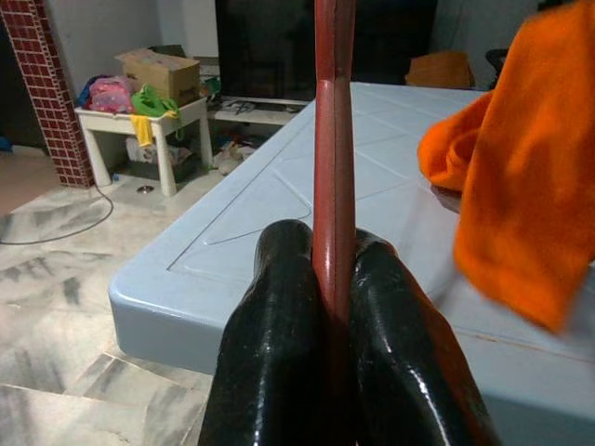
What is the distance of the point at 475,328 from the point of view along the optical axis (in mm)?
192

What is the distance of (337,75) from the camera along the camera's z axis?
0.090 m

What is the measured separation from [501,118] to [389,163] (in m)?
0.183

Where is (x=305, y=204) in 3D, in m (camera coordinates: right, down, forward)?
(0.004, -0.013, 0.307)

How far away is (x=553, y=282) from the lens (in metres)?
0.196

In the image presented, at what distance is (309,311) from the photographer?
2.42 inches

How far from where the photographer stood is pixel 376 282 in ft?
0.216

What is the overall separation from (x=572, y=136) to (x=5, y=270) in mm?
1687

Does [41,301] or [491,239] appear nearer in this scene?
[491,239]

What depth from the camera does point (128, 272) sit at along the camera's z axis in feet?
0.715

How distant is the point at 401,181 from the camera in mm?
357

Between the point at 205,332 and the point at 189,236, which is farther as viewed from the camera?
the point at 189,236

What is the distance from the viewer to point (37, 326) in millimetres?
1133

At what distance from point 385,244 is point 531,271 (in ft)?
0.553

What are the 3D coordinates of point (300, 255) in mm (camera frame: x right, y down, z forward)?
(0, 7, 75)

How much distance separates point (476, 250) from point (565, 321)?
5.7 centimetres

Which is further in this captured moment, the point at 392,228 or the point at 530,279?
the point at 392,228

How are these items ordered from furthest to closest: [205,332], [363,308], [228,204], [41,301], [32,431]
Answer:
[41,301]
[32,431]
[228,204]
[205,332]
[363,308]

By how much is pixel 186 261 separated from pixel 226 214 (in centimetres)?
6.4

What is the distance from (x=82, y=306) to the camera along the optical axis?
1209mm

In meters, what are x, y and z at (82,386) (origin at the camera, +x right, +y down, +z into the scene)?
(-0.565, 0.428, 0.965)

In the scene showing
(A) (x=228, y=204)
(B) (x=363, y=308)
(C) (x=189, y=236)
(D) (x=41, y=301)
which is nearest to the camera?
(B) (x=363, y=308)

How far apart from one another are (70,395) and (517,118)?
113.2 centimetres
